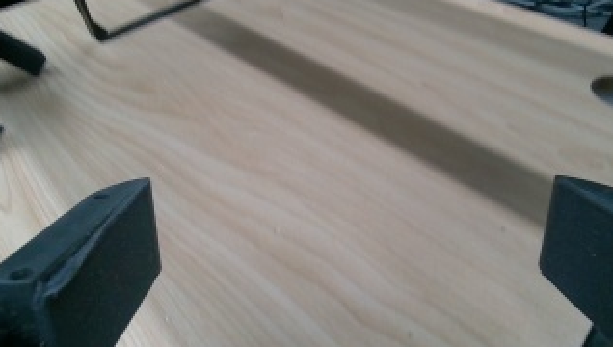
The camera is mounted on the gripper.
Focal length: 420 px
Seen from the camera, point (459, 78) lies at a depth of 334 millimetres.
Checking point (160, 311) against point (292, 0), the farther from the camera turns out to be point (292, 0).
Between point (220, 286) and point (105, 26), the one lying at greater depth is point (105, 26).
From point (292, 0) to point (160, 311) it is 355 millimetres.
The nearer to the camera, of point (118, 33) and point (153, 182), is point (153, 182).
